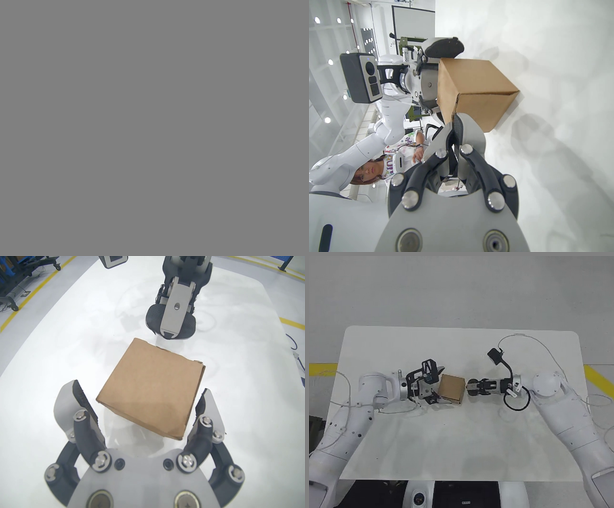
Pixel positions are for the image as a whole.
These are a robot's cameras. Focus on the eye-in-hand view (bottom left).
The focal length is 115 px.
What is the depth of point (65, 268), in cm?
157.3
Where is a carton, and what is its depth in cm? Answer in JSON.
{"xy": [152, 390], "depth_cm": 10.2}
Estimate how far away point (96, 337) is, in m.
0.230
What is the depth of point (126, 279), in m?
0.315
